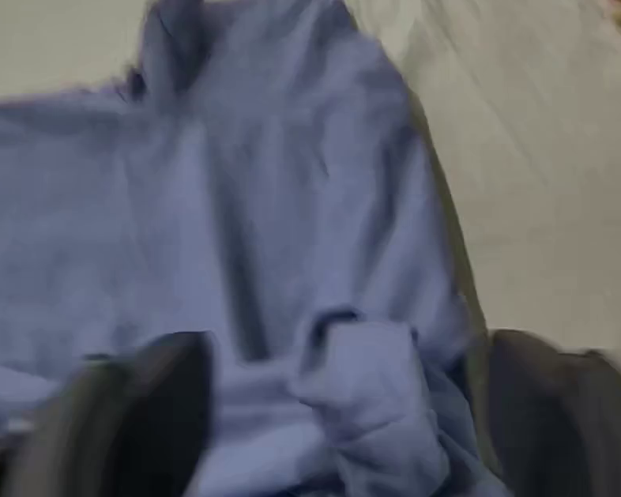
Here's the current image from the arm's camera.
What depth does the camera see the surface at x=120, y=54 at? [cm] About 32 centimeters.
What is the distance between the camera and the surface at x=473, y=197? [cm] Maybe 24 centimeters.
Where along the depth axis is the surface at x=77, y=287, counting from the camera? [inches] Approximately 9 inches.
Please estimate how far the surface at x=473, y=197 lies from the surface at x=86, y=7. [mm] I'd say 401 millimeters.
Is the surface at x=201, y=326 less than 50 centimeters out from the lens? Yes
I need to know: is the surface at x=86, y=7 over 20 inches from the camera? No
